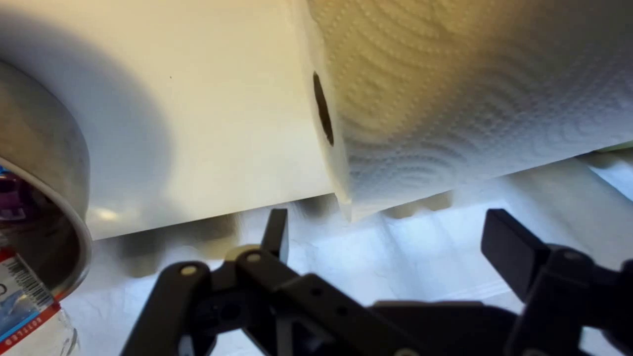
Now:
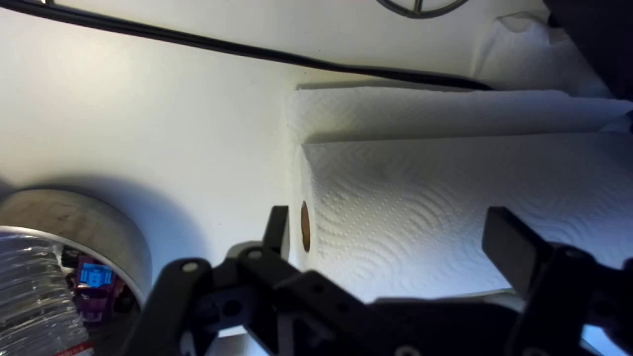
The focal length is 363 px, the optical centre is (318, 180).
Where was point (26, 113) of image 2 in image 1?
out of view
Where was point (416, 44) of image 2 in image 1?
out of view
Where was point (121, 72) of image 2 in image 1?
out of view
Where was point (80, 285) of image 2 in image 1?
out of view
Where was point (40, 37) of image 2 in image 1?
out of view
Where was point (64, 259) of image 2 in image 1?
out of view
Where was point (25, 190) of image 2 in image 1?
out of view
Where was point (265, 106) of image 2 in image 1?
out of view
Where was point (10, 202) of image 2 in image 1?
out of view
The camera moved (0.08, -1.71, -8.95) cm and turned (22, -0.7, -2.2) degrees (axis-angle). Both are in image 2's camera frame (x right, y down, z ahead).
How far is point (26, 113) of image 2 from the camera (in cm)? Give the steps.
Same point in image 1: out of view, so can't triangulate
Depth ≈ 24.6 cm
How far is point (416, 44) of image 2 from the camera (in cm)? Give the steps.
Same point in image 1: out of view, so can't triangulate
Depth ≈ 28.6 cm
